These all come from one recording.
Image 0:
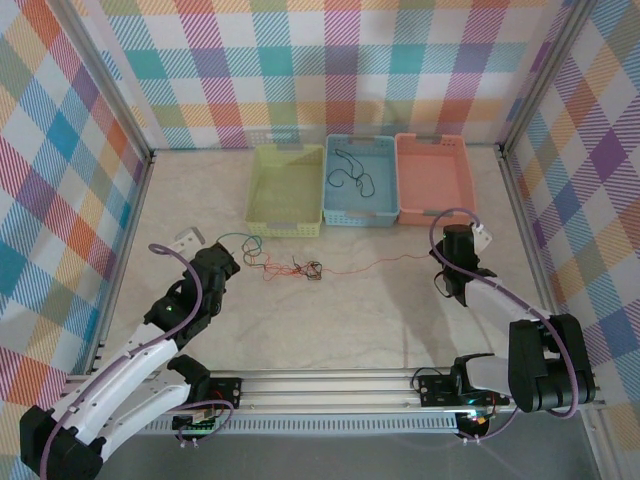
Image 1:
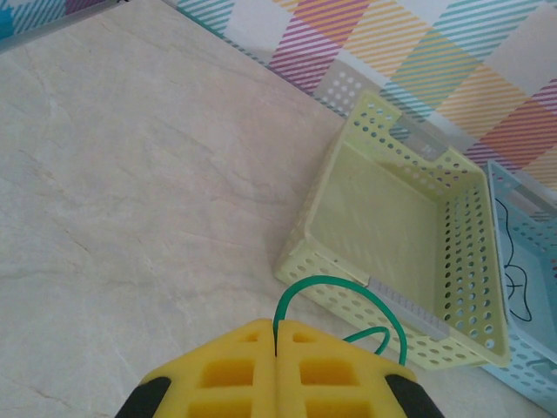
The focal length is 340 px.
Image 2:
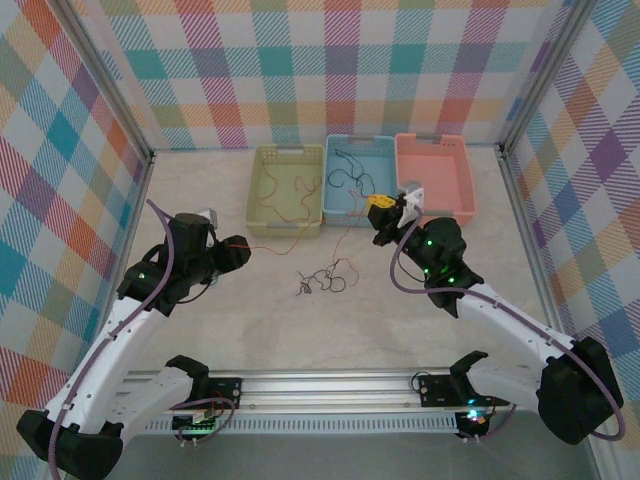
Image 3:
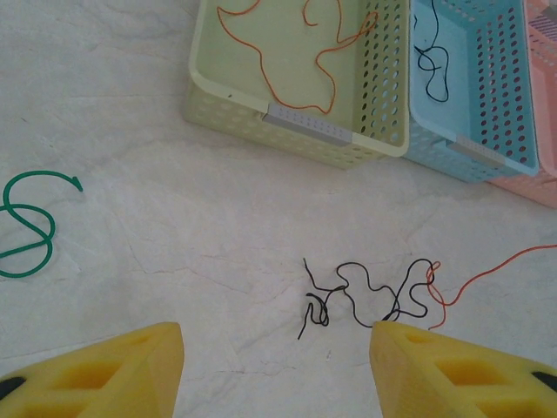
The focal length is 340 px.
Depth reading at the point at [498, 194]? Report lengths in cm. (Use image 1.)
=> 51.8
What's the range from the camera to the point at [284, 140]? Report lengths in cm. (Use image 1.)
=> 45.1
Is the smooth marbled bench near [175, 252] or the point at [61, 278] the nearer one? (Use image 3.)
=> point at [61, 278]
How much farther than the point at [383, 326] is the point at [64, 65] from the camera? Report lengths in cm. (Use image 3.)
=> 20.1
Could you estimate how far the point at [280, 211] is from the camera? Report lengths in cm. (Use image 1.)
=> 37.9
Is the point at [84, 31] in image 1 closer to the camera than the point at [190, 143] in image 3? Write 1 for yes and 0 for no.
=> 0
